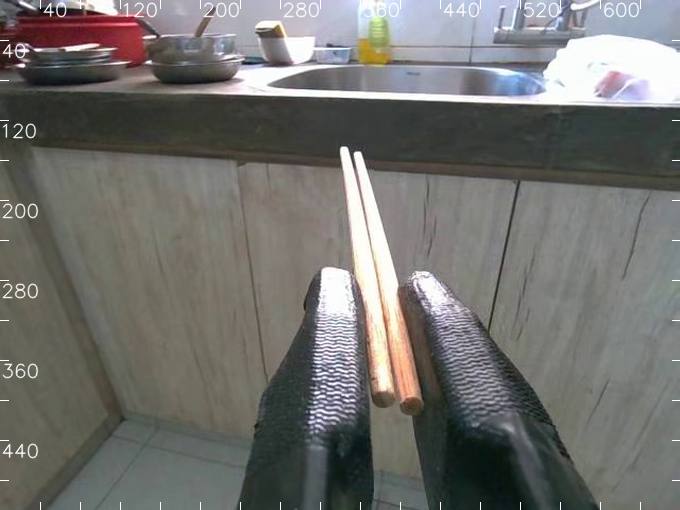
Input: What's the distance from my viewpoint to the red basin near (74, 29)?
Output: around 90.1 centimetres
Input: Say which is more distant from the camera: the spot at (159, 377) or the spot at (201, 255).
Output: the spot at (159, 377)
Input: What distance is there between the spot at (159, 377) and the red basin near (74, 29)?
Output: around 76.2 centimetres
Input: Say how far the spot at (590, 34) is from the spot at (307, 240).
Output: around 75.6 centimetres
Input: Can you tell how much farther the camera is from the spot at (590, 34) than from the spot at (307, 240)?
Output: around 23.6 centimetres
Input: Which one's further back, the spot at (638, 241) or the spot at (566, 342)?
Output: the spot at (566, 342)
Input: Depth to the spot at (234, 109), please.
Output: around 57.4 centimetres
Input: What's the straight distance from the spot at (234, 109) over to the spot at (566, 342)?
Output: around 57.4 centimetres
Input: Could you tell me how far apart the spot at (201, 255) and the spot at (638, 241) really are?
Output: around 64.2 centimetres
